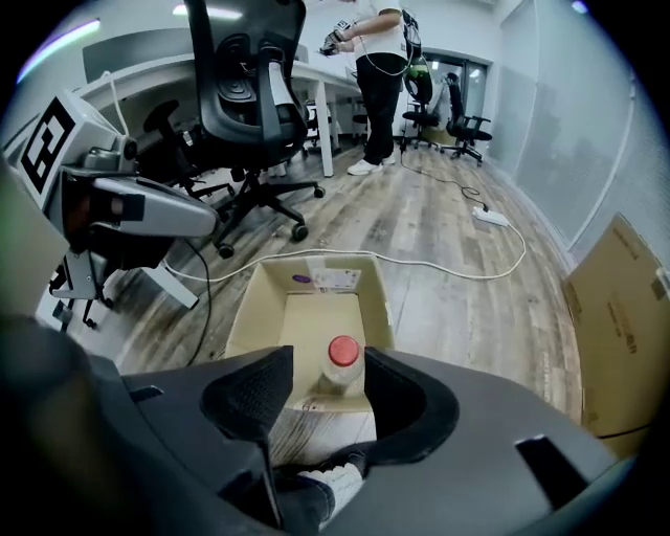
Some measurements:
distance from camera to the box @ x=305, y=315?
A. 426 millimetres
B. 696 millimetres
A
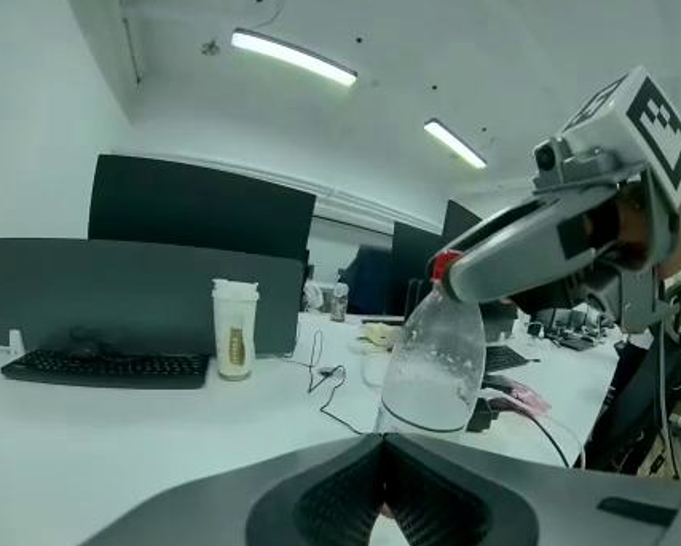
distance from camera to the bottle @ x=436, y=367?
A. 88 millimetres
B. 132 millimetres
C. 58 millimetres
B
